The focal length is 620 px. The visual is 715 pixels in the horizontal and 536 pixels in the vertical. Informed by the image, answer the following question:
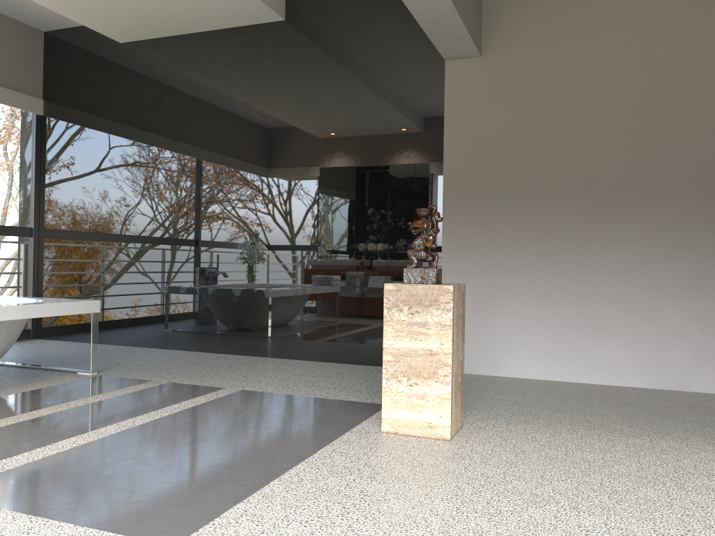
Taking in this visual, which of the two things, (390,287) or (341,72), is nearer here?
(390,287)

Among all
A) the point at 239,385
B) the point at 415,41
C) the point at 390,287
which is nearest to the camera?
the point at 390,287

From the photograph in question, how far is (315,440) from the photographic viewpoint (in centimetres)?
273

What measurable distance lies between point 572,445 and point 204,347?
346 cm

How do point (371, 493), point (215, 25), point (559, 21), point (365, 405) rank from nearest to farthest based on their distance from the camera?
point (371, 493)
point (365, 405)
point (559, 21)
point (215, 25)

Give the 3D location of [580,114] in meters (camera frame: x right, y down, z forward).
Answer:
(1.54, -1.02, 4.26)

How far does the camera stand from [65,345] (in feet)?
18.5

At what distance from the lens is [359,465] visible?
2.40 meters

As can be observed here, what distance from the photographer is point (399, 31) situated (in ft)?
15.5

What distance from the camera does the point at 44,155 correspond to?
6.02 metres

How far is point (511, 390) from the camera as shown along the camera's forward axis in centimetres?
394

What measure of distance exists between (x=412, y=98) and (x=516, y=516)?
343 centimetres

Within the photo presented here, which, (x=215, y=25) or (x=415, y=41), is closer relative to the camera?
(x=415, y=41)

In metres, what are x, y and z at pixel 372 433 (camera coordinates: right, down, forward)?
(0.07, 0.80, 2.88)

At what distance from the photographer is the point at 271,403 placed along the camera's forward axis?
346 cm

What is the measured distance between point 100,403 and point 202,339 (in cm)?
199

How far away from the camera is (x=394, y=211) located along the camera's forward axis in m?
4.74

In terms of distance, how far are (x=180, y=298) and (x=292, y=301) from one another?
1095 mm

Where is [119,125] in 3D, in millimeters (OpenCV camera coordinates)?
(-2194, -1257, 5698)

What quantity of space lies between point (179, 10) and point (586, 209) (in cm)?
349

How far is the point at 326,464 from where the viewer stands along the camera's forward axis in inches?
95.0

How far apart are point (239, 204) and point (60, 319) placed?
7.33 ft
